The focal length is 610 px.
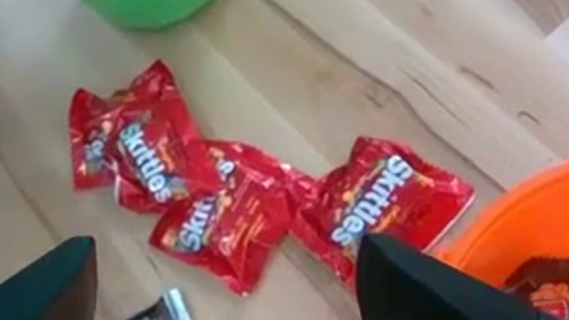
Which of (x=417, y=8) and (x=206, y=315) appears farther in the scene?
(x=417, y=8)

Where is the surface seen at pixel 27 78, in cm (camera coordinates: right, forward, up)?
(-19.1, 43.2, 6.2)

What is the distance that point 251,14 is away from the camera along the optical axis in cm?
41.0

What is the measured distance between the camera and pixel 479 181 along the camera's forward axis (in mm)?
347

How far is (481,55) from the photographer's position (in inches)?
14.53

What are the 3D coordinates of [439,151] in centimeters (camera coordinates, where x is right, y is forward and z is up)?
(8.4, 35.6, 0.5)

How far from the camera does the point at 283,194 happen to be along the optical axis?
14.09 inches

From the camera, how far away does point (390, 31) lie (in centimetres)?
38.5

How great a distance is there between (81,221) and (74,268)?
0.319 m

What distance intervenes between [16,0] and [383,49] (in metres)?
0.287

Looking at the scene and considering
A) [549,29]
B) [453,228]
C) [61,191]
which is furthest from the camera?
[61,191]

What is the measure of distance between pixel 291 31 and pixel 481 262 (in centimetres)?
20.9

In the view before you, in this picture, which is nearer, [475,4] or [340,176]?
[340,176]

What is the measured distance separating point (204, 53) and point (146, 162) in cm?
9.2

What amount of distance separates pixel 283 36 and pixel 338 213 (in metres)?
0.126

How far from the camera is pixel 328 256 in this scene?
34.2 cm

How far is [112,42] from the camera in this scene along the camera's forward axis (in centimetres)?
42.6

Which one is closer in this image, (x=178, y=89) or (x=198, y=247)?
(x=198, y=247)

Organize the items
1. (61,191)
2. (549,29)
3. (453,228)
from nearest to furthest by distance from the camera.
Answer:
(453,228) < (549,29) < (61,191)

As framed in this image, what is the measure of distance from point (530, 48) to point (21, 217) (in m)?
0.331

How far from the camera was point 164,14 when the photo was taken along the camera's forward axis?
391mm

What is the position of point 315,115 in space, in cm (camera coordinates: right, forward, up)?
(1.7, 37.7, 2.7)

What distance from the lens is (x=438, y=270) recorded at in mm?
93
